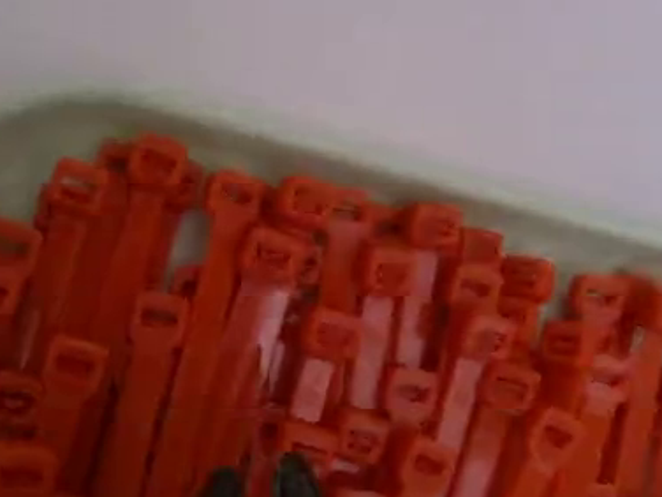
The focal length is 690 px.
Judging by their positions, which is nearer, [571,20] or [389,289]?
[389,289]

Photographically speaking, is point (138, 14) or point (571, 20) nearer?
point (138, 14)

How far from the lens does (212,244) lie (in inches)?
4.61

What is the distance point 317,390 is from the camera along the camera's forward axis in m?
0.12

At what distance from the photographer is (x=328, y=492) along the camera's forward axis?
11.8 centimetres

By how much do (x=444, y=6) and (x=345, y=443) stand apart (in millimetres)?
92

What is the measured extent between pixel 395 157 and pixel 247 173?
3.2 cm

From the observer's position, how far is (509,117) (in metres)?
0.15

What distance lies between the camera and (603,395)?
0.14m

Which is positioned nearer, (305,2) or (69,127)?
(69,127)

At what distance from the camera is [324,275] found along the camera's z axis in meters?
0.12

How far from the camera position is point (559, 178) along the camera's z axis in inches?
5.99

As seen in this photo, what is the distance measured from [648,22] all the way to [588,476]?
102 millimetres

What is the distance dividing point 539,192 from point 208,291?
7.5 centimetres

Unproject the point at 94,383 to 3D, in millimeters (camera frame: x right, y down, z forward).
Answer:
(-38, 22, 107)

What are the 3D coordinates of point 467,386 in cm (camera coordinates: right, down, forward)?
(2.4, 2.5, 12.7)

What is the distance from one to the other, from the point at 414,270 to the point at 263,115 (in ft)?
0.13

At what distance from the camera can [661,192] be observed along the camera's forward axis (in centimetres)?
16.0

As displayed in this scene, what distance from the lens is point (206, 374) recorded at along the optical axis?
115mm

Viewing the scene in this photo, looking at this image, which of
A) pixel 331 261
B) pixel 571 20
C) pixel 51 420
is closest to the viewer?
pixel 51 420

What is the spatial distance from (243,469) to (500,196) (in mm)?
70

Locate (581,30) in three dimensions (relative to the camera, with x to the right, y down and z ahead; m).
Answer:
(0.055, -0.048, 0.159)

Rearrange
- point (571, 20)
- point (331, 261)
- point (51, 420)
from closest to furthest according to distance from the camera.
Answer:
point (51, 420)
point (331, 261)
point (571, 20)
